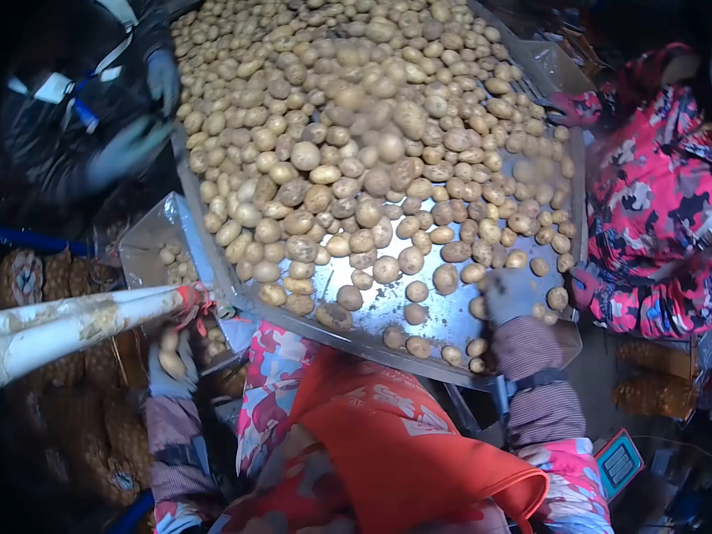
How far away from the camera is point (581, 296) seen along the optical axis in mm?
444

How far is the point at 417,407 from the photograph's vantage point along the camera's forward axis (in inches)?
14.75

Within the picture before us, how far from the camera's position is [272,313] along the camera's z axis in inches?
19.31

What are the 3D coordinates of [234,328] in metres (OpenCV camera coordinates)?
(-0.265, 0.131, 0.542)

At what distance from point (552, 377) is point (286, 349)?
47.7 centimetres

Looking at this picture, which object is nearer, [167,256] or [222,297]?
[222,297]

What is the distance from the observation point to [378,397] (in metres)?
0.361

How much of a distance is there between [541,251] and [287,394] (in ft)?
2.100

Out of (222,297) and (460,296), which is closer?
(222,297)

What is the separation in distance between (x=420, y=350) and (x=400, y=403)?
0.537ft

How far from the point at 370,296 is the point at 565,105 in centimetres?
73.7

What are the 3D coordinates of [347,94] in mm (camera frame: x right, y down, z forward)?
(-25, -331, 452)

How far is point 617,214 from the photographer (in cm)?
35.7

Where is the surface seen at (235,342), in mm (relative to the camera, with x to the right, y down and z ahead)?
(-252, 155, 514)

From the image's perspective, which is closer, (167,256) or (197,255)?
(197,255)

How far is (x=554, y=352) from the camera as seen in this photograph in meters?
0.342

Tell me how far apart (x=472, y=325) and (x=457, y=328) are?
1.42 inches

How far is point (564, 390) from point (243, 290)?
60.2cm

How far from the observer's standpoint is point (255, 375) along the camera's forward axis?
1.692 feet

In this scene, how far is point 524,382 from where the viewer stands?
34.3cm

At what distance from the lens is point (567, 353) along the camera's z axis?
634 millimetres
